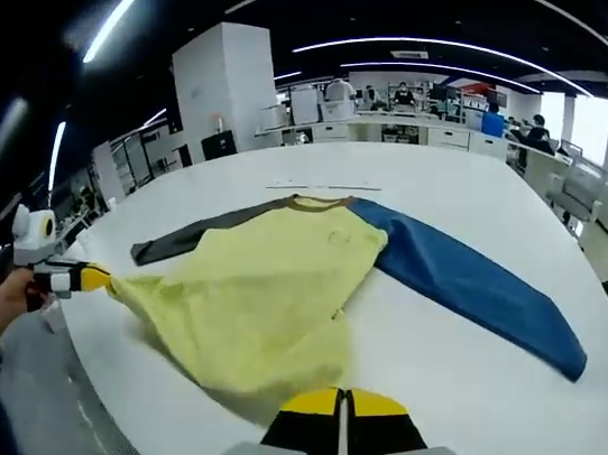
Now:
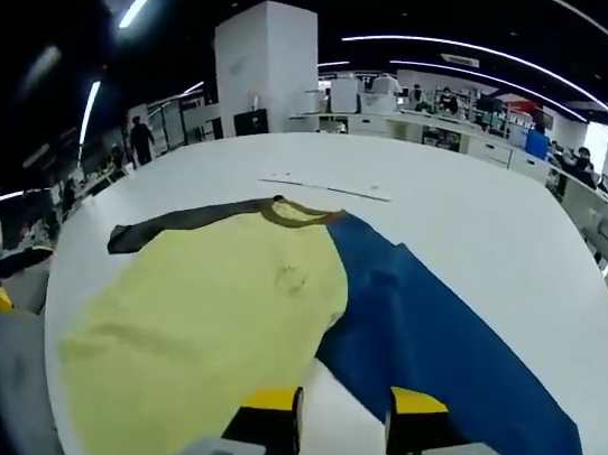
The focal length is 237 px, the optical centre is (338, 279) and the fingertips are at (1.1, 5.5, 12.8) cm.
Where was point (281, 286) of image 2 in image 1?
[334, 241]
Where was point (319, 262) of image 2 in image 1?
[355, 226]
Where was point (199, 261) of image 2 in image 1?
[253, 244]
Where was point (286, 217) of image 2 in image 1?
[311, 206]
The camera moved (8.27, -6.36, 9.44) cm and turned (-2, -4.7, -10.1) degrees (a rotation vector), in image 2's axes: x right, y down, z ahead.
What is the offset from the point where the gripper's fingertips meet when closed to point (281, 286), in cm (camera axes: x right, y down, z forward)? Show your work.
In image 1: (334, 241)
Lens distortion: small
With the camera's turn undone = (334, 241) rotated by (2, 4.7, 10.1) degrees = (361, 234)
Shift in x = 361 − 281 = 80 px
Pixels from centre = 361 − 338 = 23 px
Depth = (focal length × move right − pixels from centre × move ahead) ÷ shift = (237 × 8.27 − 23 × 9.44) ÷ 80 = (1959.99 − 217.12) ÷ 80 = 1742.87 ÷ 80 = 21.8 cm
Right of the camera ≈ -5.4 cm
Down from the camera ≈ 0.7 cm
From the fingertips = (right, down, depth) − fingertips = (-5.4, 0.7, 21.8) − (1.1, 5.5, 12.8) = (-6.5, -4.8, 9.0) cm
If I closed now, would that point be between the fingertips? no
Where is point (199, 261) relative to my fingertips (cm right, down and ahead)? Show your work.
In image 1: (253, 244)
Lens distortion: too large to triangulate
Depth ≈ 25.5 cm
Right of the camera ≈ -17.1 cm
Down from the camera ≈ -2.2 cm
From the fingertips = (right, down, depth) − fingertips = (-17.1, -2.2, 25.5) − (1.1, 5.5, 12.8) = (-18.2, -7.7, 12.7) cm
If I closed now, would that point be between the fingertips? no
